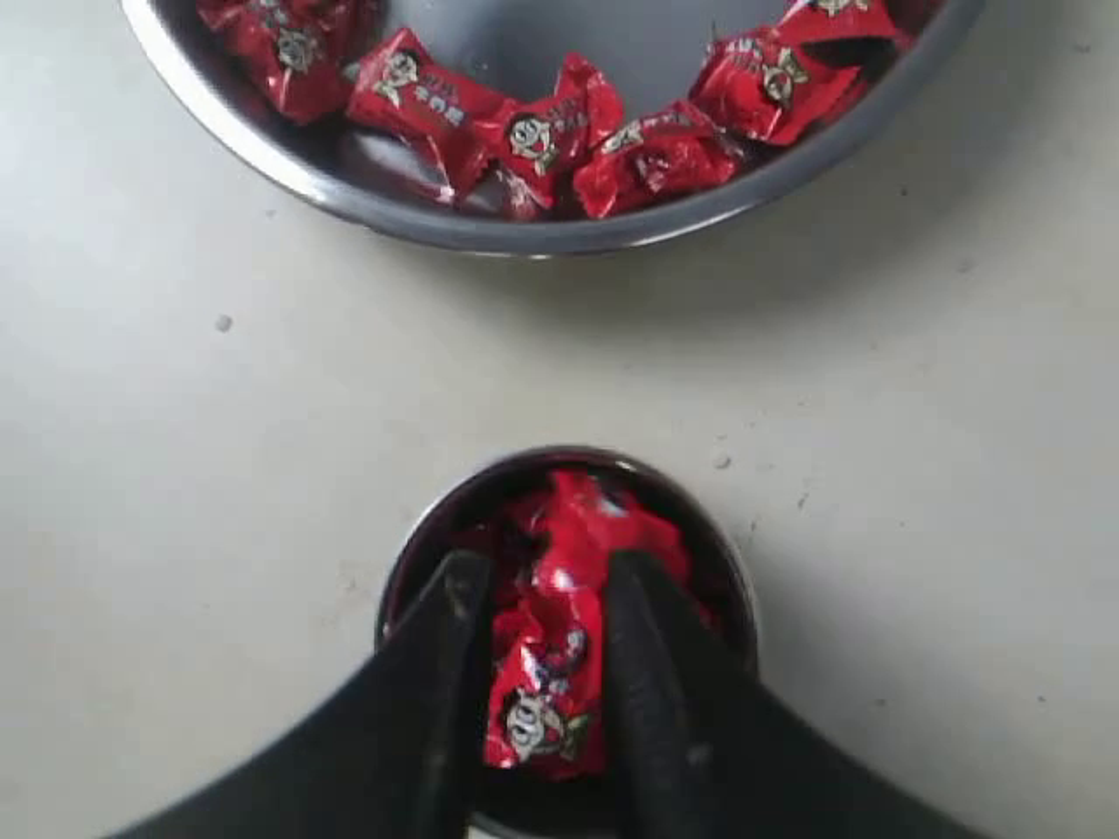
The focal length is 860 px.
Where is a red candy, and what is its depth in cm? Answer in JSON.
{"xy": [670, 152], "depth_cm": 21.6}
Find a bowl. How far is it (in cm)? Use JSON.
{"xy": [492, 39], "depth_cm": 24.5}
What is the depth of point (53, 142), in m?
0.254
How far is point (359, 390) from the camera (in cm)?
23.6
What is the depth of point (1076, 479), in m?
0.219
